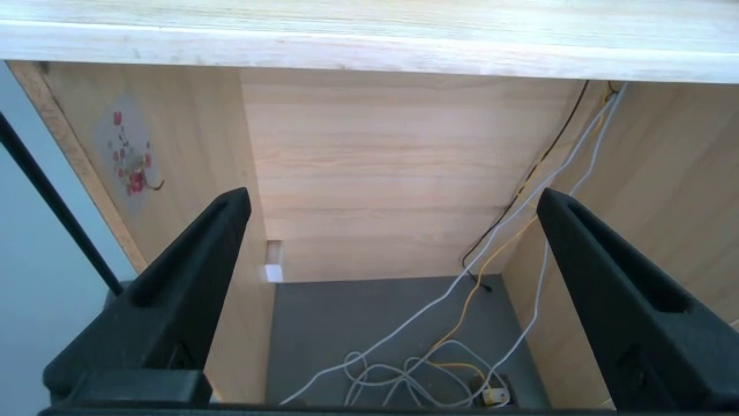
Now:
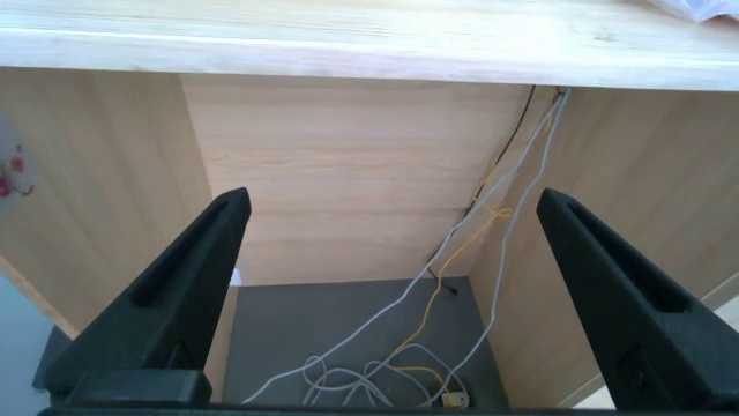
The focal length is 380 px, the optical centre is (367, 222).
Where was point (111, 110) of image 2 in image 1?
[199, 108]
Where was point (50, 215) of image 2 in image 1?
[164, 211]
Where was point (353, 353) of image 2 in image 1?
[393, 349]
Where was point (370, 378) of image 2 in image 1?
[410, 374]
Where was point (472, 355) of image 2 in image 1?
[510, 351]
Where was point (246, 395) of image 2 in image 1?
[292, 391]
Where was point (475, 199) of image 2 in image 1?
[516, 197]
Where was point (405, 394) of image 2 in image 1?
[447, 390]
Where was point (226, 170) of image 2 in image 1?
[276, 168]
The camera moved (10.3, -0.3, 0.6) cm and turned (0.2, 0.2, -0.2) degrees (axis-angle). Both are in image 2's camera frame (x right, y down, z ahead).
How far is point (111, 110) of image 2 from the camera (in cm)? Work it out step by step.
Match in image 1: (199, 108)
Lens distortion: small
Without the rotation = (199, 108) rotated by (-0.2, -0.2, 0.2) degrees = (198, 109)
Parallax in x = 198 - 111 = 87 px
Pixels from centre = 198 - 367 = -169 px
Depth = (focal length * move right - pixels from centre * move ahead) / parallax = (380 * 10.3 - (-169) * 0.6) / 87 = (3914 - (-101.4)) / 87 = 4015.4 / 87 = 46.2 cm
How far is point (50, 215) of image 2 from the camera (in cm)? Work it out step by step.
Match in image 1: (164, 211)
Lens distortion: small
Without the rotation = (164, 211) rotated by (-0.2, -0.2, 0.2) degrees = (162, 212)
Parallax in x = 162 - 50 = 112 px
Pixels from centre = 162 - 367 = -205 px
Depth = (focal length * move right - pixels from centre * move ahead) / parallax = (380 * 10.3 - (-205) * 0.6) / 112 = (3914 - (-123)) / 112 = 4037 / 112 = 36.0 cm
